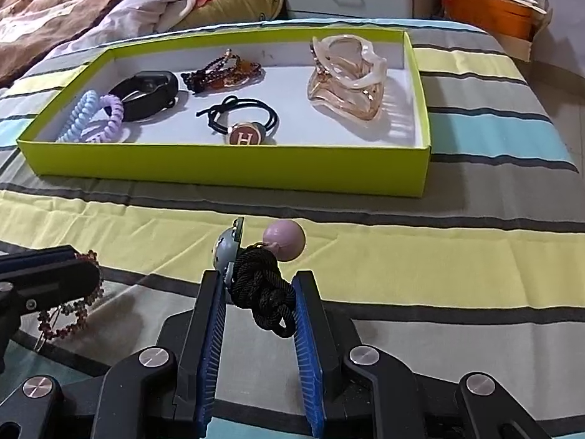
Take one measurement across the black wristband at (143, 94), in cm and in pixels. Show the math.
True span ≈ 4.6 cm
Edge pixels: (123, 105), (176, 78)
Apparent span = √((176 − 123)² + (105 − 78)²) = 59 px
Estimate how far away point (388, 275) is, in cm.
16.0
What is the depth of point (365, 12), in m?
0.916
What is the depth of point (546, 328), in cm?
12.2
